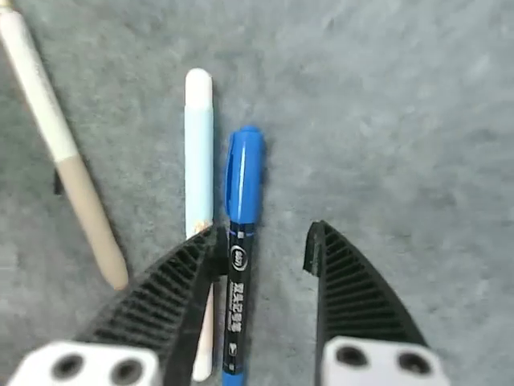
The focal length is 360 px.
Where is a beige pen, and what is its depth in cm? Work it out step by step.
Position in the image: (64, 169)
Endpoints: (48, 149), (73, 139)
Size in pixels = √((73 - 48)² + (149 - 139)²) = 27 px
Actual size ≈ 1.1 cm
Distance from the camera = focal length · actual size / size in pixels = 360 · 1.1 / 27 = 14.7 cm
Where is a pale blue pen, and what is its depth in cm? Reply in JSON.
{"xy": [199, 144], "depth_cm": 15.3}
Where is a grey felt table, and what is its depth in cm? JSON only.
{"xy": [418, 96], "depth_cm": 15.2}
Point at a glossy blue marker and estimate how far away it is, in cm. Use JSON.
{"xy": [241, 181], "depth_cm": 15.3}
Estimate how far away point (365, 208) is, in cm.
16.2
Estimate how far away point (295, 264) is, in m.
0.169
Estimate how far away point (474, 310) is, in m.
0.165
